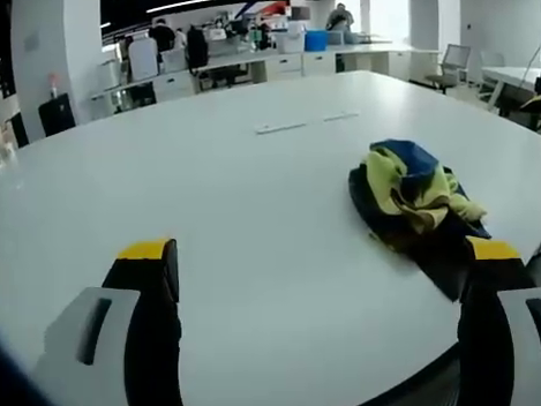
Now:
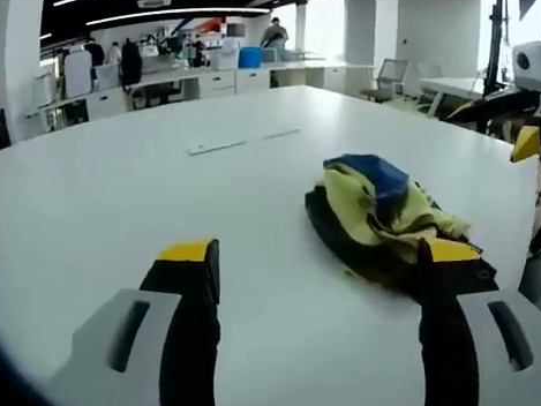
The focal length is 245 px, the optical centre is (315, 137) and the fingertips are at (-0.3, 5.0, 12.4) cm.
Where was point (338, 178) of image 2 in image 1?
[378, 159]
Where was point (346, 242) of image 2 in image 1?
[377, 214]
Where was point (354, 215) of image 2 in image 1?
[385, 190]
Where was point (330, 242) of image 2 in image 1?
[364, 214]
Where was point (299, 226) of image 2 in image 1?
[340, 200]
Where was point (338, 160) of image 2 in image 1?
[382, 144]
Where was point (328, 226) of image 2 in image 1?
[364, 200]
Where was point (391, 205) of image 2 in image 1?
[418, 185]
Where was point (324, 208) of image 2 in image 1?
[363, 184]
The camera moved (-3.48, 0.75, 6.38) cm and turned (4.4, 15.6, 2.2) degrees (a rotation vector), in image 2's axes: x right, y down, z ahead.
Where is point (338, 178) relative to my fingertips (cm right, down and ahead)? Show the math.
In image 1: (378, 159)
Lens distortion: too large to triangulate
Depth by eye ≈ 32.0 cm
Right of the camera = (x - centre x) × depth / focal length = (338 - 315) × 32.0 / 245 = 3.0 cm
Down from the camera = (y - centre y) × depth / focal length = (178 - 137) × 32.0 / 245 = 5.4 cm
Offset = (right, down, depth) - fingertips = (3.0, 5.4, 32.0) - (-0.3, 5.0, 12.4) = (3.3, 0.4, 19.6) cm
Between the fingers? no
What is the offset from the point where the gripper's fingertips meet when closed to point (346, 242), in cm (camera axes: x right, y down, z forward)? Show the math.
In image 1: (377, 214)
Lens distortion: small
Corrected for the turn = (377, 214) rotated by (-4.4, -15.6, -2.2) degrees = (313, 231)
Disparity in x = 313 - 346 = -33 px
Pixels from centre = 313 - 315 = -2 px
Depth = (focal length × move right - pixels from centre × move ahead) / disparity = (245 × (-3.48) - (-2) × 6.38) / (-33) = (-852.6 - (-12.76)) / (-33) = -839.84 / (-33) = 25.4 cm
Right of the camera ≈ 3.6 cm
Down from the camera ≈ 11.8 cm
Offset = (right, down, depth) - fingertips = (3.6, 11.8, 25.4) - (-0.3, 5.0, 12.4) = (3.9, 6.8, 13.0) cm
Between the fingers? no
